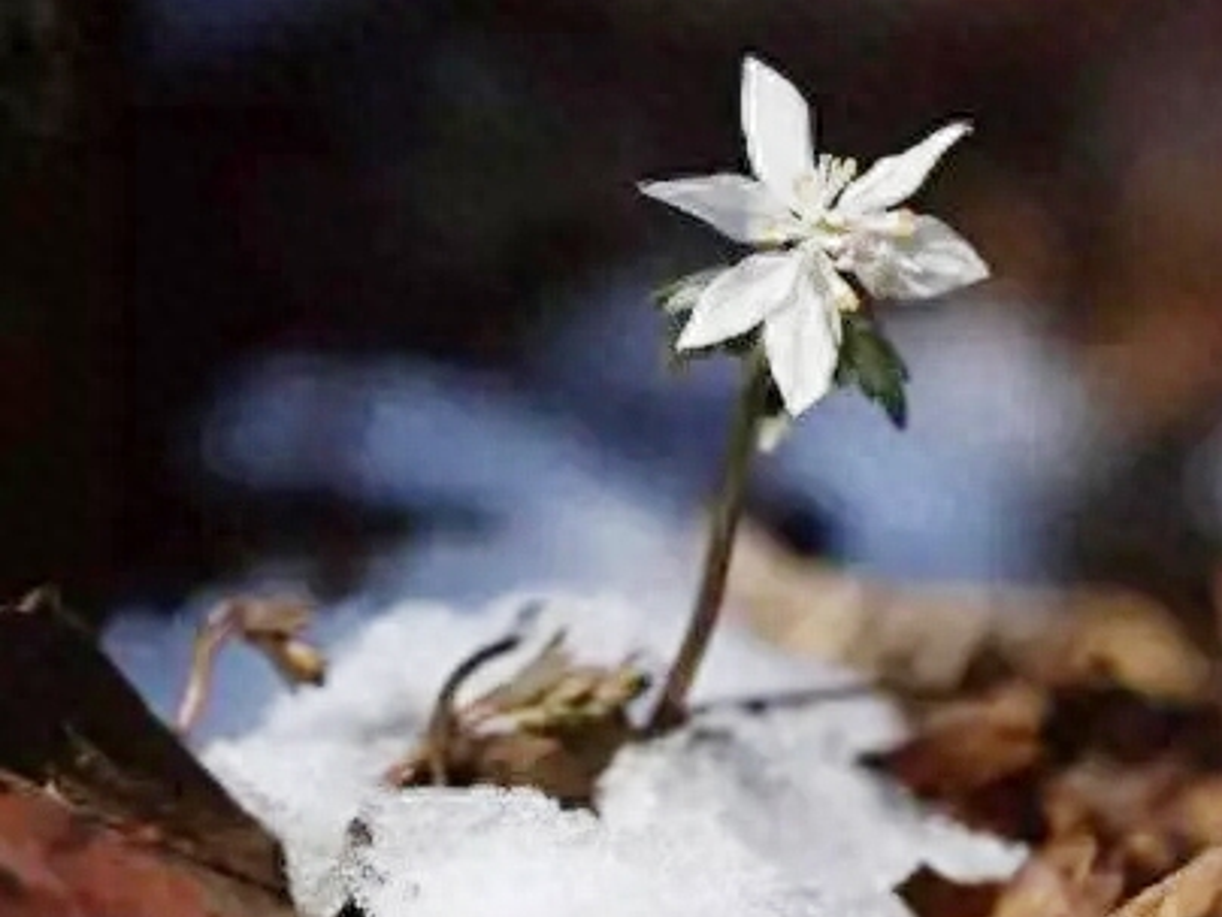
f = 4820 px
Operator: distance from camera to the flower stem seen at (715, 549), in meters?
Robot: about 0.309 m
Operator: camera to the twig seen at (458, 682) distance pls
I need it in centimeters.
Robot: about 30.8 cm
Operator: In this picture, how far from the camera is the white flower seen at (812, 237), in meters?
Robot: about 0.292 m
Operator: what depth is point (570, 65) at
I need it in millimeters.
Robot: about 325 mm
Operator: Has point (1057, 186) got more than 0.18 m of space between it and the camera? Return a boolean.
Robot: true
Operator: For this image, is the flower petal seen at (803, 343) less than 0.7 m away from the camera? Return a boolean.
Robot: true
